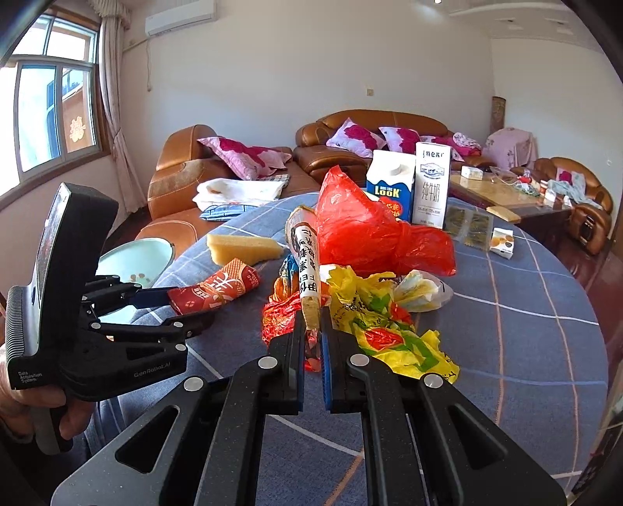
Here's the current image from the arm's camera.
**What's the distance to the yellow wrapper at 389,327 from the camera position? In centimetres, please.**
15.6 centimetres or so.

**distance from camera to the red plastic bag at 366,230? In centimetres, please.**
About 19.4 centimetres from the camera.

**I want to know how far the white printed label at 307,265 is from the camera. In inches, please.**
It's 4.8 inches away.

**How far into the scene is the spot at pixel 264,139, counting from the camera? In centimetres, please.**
241.2 centimetres or so.

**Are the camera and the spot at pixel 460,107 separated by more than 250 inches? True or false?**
False

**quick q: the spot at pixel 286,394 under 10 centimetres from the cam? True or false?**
True

